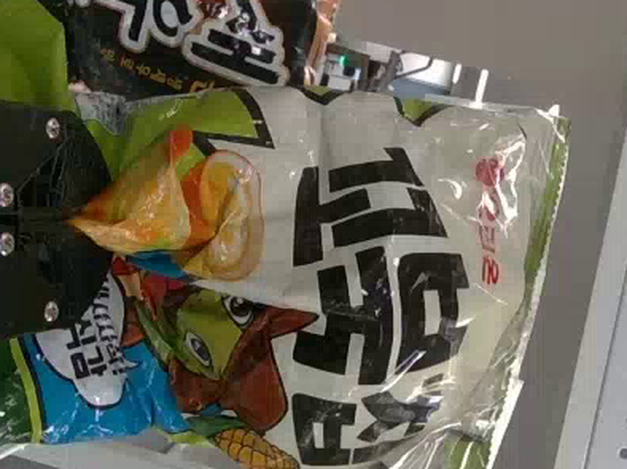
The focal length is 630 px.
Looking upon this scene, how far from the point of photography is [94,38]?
268mm

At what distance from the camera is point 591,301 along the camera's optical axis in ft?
1.012

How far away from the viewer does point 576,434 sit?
303 millimetres

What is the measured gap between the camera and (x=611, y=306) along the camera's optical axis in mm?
308

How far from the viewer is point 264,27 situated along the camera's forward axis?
0.895ft

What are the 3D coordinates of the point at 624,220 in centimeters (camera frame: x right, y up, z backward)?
(15.7, 0.7, -31.2)

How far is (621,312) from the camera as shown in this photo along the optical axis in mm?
308

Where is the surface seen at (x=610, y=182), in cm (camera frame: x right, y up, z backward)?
(15.3, 2.7, -31.9)

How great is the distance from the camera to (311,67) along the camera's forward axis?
290mm

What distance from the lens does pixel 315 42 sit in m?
0.287

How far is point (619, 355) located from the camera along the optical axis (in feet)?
1.007

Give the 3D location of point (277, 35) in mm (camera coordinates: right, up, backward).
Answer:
(-16, 89, -276)

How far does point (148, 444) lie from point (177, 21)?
0.670 ft
